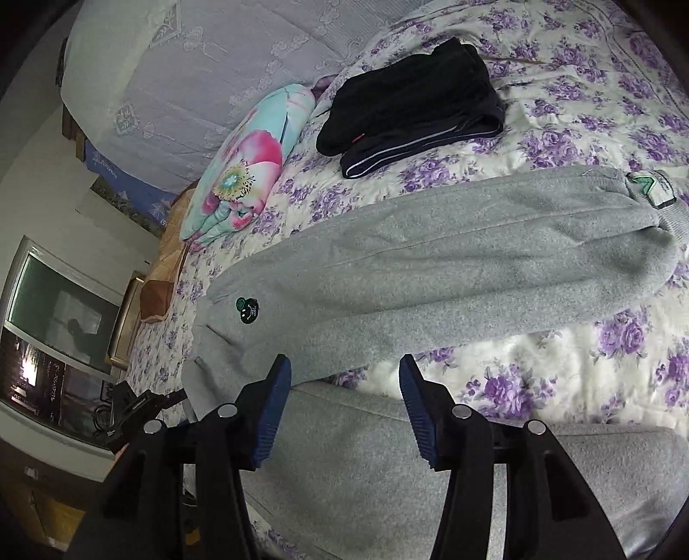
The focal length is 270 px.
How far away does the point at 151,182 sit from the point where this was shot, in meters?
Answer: About 0.940 m.
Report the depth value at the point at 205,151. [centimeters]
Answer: About 83.1 cm.
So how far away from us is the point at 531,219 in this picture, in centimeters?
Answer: About 17.3 cm.
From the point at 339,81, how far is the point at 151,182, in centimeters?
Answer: About 103.8 cm.
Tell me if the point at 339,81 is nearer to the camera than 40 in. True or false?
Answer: True.
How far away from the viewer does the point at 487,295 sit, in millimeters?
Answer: About 184 mm.
